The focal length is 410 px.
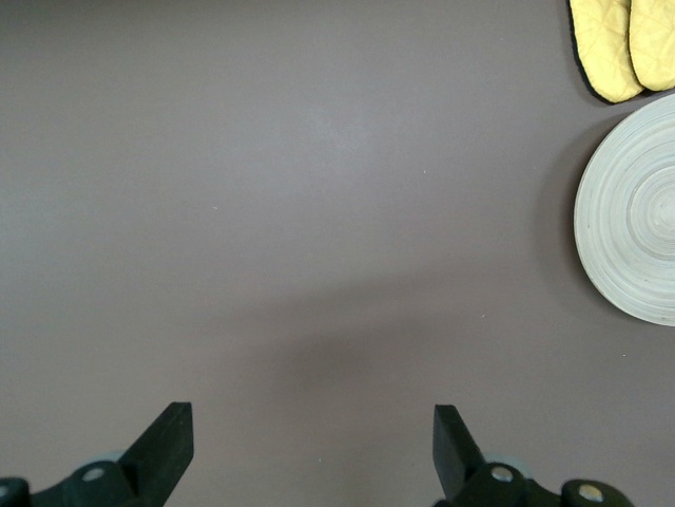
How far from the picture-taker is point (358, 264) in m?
0.552

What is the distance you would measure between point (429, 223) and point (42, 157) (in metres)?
0.518

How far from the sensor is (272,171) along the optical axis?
536 millimetres

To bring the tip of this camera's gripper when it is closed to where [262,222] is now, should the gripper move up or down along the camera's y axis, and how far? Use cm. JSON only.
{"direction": "up", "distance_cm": 11.0}

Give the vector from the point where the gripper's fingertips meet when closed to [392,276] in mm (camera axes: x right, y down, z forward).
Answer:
(81, -38, 391)

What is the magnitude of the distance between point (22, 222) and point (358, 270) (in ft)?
1.492

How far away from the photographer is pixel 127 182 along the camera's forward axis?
53.7 centimetres

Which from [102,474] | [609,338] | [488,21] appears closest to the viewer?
[102,474]

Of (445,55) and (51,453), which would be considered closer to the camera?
(445,55)

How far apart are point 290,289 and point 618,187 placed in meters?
0.447

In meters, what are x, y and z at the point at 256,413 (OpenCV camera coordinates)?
(-0.119, 0.221, 0.579)

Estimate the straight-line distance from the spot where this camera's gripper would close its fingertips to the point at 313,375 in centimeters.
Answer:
42.1

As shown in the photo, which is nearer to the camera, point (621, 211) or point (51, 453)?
point (621, 211)

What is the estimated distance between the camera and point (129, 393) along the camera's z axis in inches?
22.69

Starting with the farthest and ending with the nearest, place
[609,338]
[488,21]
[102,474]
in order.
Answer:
[609,338] → [488,21] → [102,474]

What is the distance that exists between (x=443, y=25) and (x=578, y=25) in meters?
0.168

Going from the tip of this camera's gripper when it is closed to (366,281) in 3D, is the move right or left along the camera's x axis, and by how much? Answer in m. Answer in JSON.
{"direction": "right", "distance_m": 0.045}

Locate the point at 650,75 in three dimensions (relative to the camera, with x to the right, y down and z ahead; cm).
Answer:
(37.9, -22.3, 49.7)

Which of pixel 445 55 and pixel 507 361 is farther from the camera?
pixel 507 361

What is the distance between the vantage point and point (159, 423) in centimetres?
13.1

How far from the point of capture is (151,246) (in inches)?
21.58

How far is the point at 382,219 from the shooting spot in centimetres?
54.5

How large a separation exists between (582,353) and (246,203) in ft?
1.679

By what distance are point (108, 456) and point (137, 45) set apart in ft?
1.858

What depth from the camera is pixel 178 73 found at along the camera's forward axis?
0.519m

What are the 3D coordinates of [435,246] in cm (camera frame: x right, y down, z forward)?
(12.7, -1.5, 55.1)

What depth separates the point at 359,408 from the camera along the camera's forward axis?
580 millimetres
